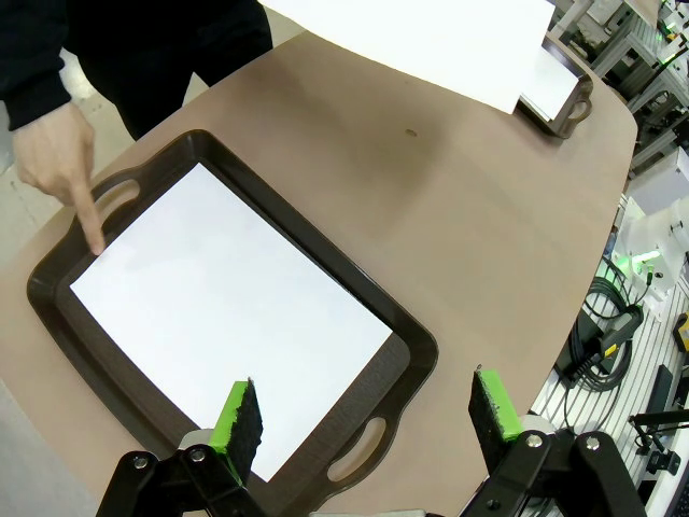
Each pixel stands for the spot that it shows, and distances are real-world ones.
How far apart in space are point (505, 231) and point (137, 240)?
47.0cm

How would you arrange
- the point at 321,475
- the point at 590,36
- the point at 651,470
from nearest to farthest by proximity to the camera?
1. the point at 321,475
2. the point at 651,470
3. the point at 590,36

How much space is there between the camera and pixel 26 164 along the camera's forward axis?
0.924ft

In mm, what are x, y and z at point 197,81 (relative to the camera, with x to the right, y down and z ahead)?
(-634, -784, 1480)

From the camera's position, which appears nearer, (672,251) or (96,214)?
(96,214)

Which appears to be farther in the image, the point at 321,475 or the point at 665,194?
the point at 665,194

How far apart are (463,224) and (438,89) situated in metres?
0.235

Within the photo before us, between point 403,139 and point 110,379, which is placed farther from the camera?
point 403,139

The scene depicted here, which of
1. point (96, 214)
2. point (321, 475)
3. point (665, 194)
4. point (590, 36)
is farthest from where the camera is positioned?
point (590, 36)

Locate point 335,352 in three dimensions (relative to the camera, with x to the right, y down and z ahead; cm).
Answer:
(-0.9, 9.5, 40.4)

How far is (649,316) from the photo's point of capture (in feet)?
2.484

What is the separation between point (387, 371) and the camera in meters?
0.410

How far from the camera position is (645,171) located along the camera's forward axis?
5.301 feet

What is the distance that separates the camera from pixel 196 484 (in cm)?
8.0

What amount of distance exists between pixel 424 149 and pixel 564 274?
0.279 meters

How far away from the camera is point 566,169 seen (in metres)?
0.590

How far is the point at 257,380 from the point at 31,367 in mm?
264

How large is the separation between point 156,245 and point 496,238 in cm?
42.8

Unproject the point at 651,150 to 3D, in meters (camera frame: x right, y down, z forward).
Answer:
(1.757, -0.642, 1.662)

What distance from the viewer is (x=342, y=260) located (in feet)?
1.374

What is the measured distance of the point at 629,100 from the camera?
169.5 centimetres

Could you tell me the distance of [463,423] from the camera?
416 millimetres

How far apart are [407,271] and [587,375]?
1.558 ft
